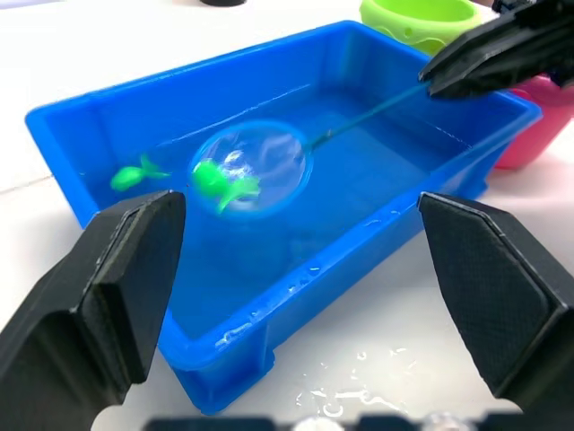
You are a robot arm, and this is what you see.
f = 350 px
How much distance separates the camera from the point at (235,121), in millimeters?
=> 298 millimeters.
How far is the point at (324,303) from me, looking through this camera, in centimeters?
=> 20.7 centimeters.
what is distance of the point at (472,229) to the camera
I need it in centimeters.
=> 7.5 centimeters.
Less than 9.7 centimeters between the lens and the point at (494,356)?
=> Yes.
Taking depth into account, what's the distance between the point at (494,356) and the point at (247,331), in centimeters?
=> 8.4 centimeters.
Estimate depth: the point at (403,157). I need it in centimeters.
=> 29.6 centimeters.
